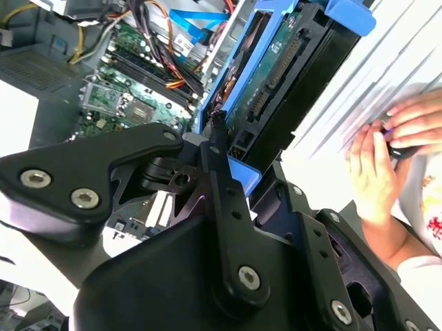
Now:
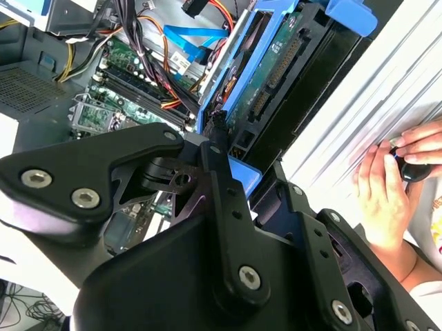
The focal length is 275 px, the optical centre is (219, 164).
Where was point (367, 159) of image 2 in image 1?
[359, 137]
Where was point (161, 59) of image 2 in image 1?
[166, 42]
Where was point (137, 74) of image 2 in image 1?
[144, 56]
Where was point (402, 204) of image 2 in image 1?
[390, 179]
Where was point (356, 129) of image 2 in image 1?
[349, 110]
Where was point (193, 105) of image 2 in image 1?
[196, 84]
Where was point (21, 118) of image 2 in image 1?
[40, 96]
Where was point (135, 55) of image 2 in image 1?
[142, 38]
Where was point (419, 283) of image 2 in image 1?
[408, 258]
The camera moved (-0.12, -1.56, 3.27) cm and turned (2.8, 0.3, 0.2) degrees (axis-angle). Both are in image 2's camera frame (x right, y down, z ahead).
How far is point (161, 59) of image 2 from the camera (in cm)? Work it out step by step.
In image 1: (166, 42)
Lens distortion: small
Corrected for the turn = (166, 42) rotated by (-2.8, -0.3, -0.2) degrees = (165, 58)
Disparity in x = 165 - 161 = 4 px, too small to triangulate
Depth ≈ 40.0 cm
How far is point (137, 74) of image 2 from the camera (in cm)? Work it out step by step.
In image 1: (144, 56)
Lens distortion: small
Corrected for the turn = (144, 56) rotated by (-2.8, -0.3, -0.2) degrees = (143, 71)
Disparity in x = 143 - 137 = 6 px, too small to triangulate
Depth ≈ 39.4 cm
